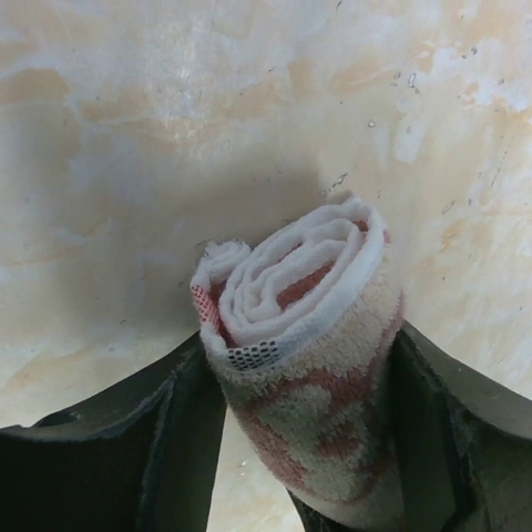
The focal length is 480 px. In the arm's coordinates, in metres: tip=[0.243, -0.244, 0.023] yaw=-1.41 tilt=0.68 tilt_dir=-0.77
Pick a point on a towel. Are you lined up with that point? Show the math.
Towel: pixel (298, 296)
Going straight down, the gripper lands at: (304, 328)
Offset right in the image ≈ -0.013 m
Offset up in the image ≈ 0.025 m
Image right, in the arm's axes = (cos(yaw), sin(yaw)) = (cos(-1.41), sin(-1.41)) = (0.160, -0.987)
Image up, in the arm's axes = (-sin(yaw), cos(yaw)) = (0.987, 0.160)
Move = offset right · image right + offset up · image up = -0.013 · (0.160, -0.987) + 0.025 · (0.987, 0.160) = (0.023, 0.017) m
Goal = tip + move = (0.243, -0.244) + (0.023, 0.017) = (0.266, -0.227) m
Length of the move = √(0.023² + 0.017²) = 0.029 m
Lined up (within 0.02 m)? 0.029 ≥ 0.02, so no
